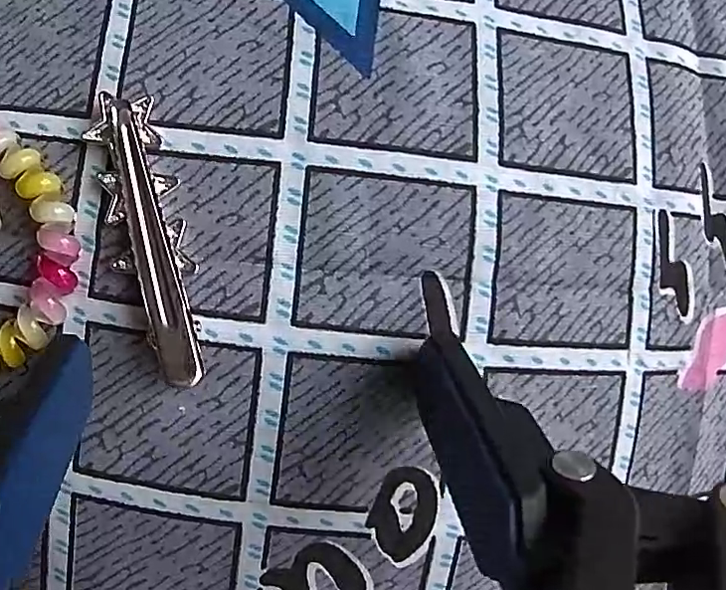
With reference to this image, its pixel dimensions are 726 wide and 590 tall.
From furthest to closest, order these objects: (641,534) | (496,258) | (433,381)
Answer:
(496,258) → (433,381) → (641,534)

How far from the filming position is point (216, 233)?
0.125 metres

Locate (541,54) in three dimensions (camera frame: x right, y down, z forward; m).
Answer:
(0.045, -0.056, 0.137)

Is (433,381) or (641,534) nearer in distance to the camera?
(641,534)

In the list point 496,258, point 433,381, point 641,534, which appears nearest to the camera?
point 641,534

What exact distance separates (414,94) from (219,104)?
0.043m

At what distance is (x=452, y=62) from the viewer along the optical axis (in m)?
0.133

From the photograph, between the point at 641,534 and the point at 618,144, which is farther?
the point at 618,144

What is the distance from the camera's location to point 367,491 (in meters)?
0.131

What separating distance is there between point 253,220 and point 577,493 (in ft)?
0.274

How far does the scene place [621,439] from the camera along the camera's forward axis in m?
0.140

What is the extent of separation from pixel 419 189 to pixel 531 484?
72mm

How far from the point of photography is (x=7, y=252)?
0.386ft

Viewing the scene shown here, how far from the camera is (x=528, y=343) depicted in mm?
136

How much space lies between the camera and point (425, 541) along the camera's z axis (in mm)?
133

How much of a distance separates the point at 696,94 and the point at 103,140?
0.152m

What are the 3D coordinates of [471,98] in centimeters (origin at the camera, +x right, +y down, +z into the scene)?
(2.6, -4.3, 13.3)

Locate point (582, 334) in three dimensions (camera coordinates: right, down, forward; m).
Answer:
(0.052, 0.011, 0.138)

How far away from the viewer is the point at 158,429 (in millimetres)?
124

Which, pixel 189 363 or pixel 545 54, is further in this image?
pixel 545 54

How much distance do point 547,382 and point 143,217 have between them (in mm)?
96

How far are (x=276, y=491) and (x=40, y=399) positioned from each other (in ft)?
0.193

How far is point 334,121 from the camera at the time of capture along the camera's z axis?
0.422 ft
